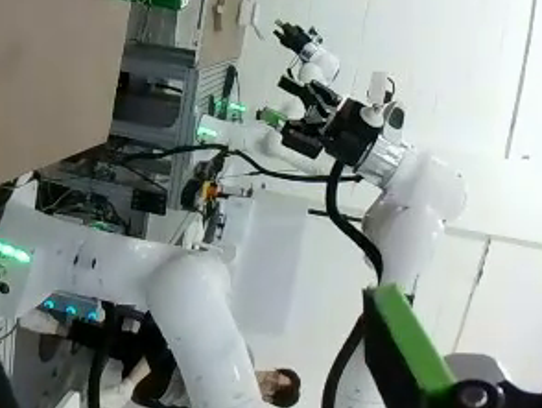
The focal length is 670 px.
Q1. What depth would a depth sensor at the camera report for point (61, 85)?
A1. Roughly 90cm

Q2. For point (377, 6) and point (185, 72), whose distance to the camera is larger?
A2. Point (377, 6)

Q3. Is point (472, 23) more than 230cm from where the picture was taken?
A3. Yep

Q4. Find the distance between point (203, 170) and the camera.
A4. Roughly 304cm

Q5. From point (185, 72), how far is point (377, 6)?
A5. Roughly 204cm

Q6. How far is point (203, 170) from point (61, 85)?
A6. Roughly 213cm

